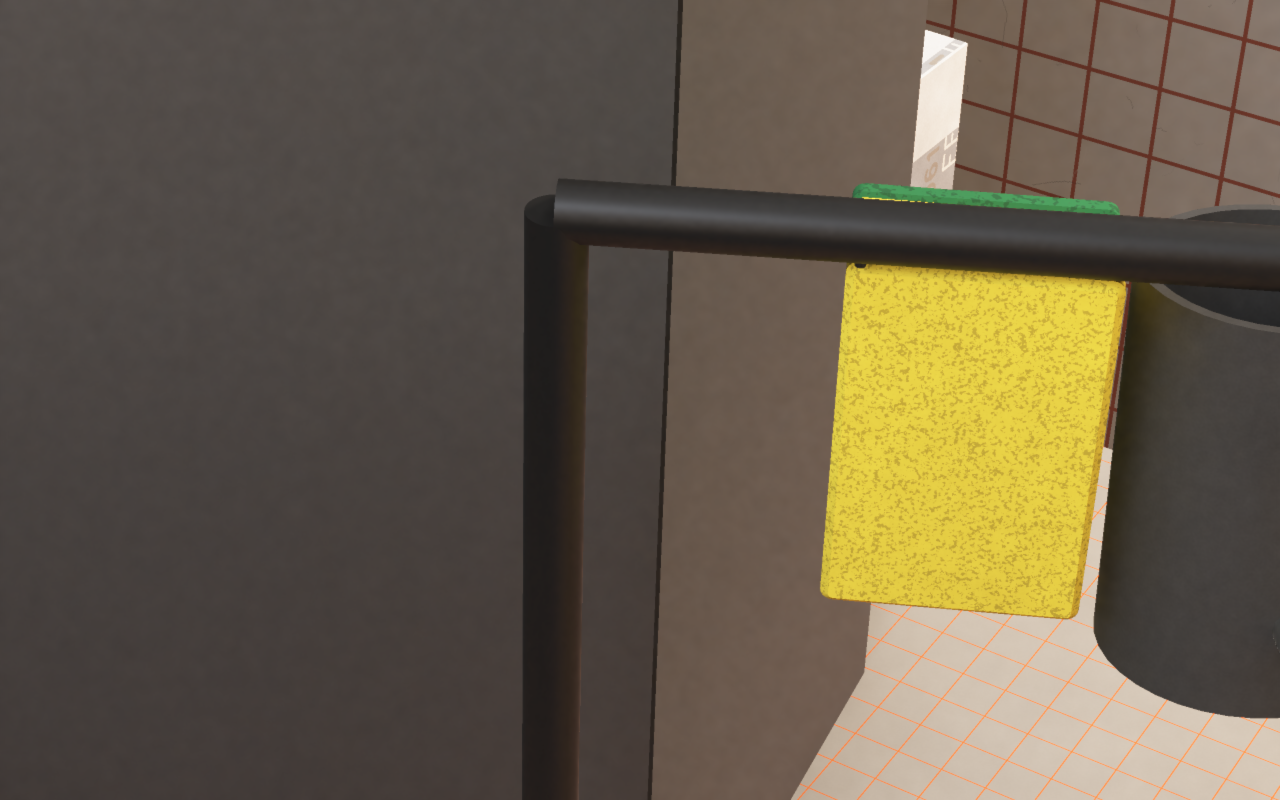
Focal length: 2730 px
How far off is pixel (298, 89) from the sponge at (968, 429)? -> 21.2 centimeters
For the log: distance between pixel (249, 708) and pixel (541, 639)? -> 19.3 centimeters
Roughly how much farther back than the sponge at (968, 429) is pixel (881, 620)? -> 57.2 centimeters
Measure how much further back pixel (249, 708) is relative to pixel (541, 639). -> 16.3 centimeters
